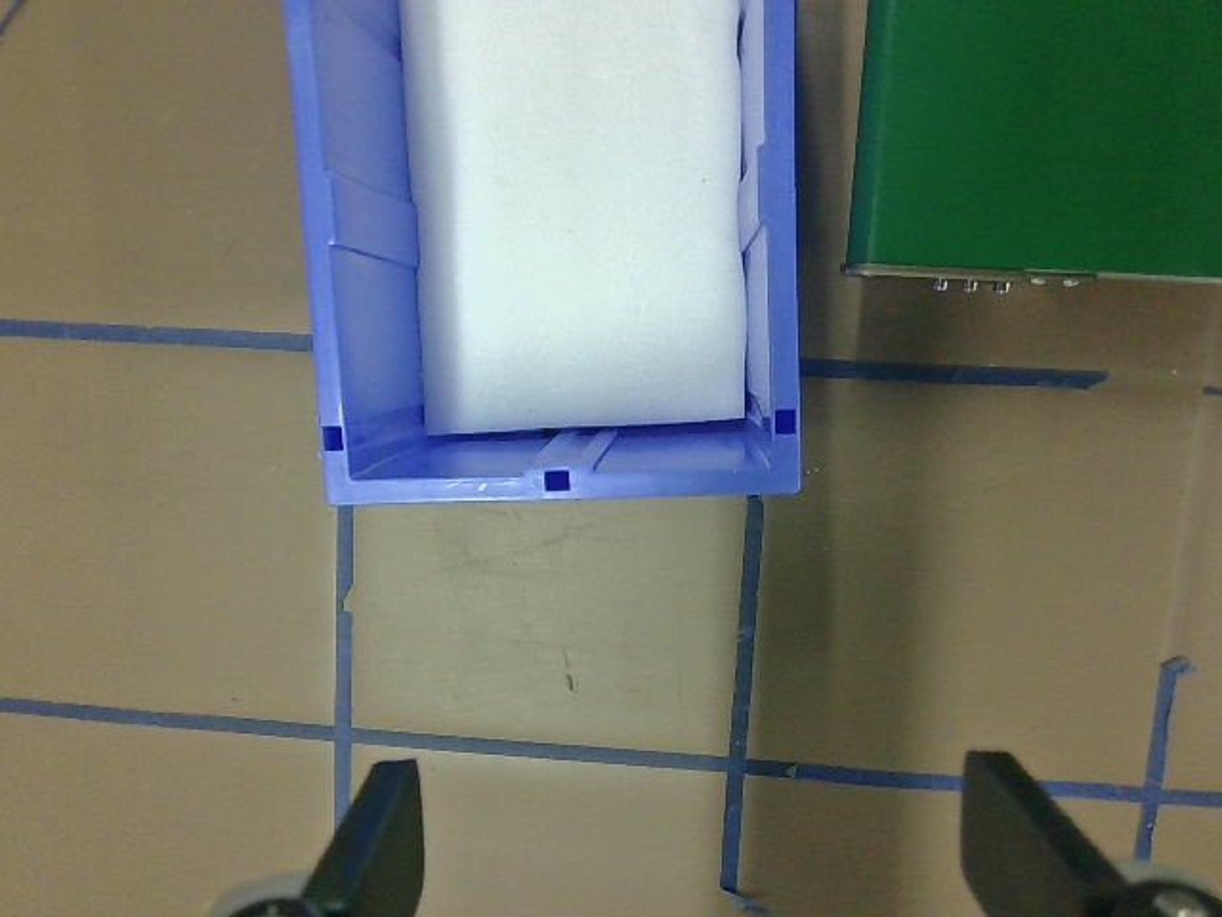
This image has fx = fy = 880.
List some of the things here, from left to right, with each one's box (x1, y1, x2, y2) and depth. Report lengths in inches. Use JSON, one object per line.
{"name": "blue plastic bin", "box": [284, 0, 800, 504], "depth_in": 15.4}
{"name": "white foam block", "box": [401, 0, 747, 434], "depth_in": 17.9}
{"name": "green box", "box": [846, 0, 1222, 279], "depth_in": 15.8}

